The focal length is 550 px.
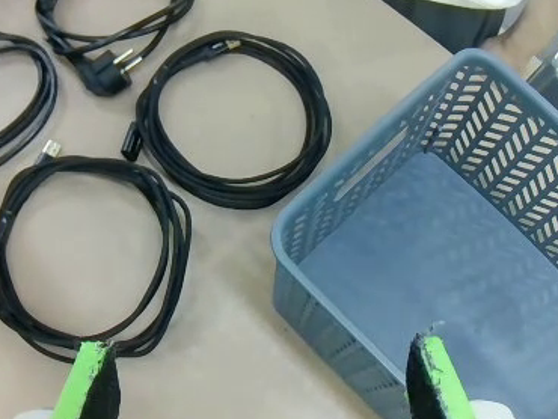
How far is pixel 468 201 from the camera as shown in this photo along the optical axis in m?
0.459

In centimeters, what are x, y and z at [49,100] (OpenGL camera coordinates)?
(-20.4, 9.7, -45.0)

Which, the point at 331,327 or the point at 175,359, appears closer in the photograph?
the point at 331,327

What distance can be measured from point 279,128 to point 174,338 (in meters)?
0.199

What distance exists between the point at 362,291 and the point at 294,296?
107 millimetres

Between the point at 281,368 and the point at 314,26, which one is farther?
the point at 314,26

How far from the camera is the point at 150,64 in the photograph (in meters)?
0.483

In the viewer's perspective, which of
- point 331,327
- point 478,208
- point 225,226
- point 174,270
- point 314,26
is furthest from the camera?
point 314,26

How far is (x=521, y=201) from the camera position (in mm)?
430

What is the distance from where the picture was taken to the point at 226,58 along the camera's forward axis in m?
0.495

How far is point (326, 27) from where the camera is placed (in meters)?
0.525

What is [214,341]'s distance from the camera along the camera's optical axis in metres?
0.391

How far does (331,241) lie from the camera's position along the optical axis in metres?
0.432

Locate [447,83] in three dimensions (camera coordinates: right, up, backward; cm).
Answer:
(12.1, 8.9, -37.1)

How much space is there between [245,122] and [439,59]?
21.6cm

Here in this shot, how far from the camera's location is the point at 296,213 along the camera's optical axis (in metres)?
0.306

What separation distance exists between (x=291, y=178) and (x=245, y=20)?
0.607 feet

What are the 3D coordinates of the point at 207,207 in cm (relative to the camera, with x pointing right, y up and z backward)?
(-5.7, 0.2, -43.3)

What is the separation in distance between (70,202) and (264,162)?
164mm

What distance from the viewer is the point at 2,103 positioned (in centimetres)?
45.0

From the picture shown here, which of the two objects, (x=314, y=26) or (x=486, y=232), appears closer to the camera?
(x=486, y=232)

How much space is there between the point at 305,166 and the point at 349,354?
0.565ft

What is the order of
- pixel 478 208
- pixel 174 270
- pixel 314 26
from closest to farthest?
pixel 174 270, pixel 478 208, pixel 314 26
